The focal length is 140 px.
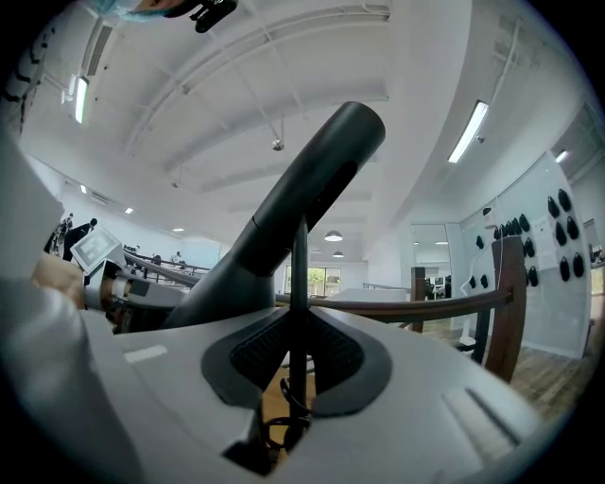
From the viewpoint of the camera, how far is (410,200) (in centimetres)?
181.2

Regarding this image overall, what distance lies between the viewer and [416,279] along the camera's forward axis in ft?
5.416

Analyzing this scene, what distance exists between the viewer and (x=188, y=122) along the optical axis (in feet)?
7.263

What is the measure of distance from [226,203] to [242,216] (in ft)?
3.071

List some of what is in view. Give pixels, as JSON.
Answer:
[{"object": "thin upright stem", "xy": [300, 285]}]

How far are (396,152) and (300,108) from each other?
1837mm

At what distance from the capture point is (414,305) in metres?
0.492

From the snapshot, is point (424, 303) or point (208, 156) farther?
point (208, 156)

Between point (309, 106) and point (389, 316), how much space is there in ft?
9.902

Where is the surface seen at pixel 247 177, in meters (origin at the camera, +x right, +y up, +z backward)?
(-1.709, 1.939, -4.238)

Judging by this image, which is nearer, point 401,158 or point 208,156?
point 401,158

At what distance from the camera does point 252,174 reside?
4171 millimetres

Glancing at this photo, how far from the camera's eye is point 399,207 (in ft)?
6.765

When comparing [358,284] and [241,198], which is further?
[358,284]

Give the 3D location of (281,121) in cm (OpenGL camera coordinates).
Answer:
(-38.1, 228.5, -235.2)

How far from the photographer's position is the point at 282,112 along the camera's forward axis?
7.259ft

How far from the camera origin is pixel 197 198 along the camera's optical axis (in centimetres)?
495.5

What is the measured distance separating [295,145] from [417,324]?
4.122 meters
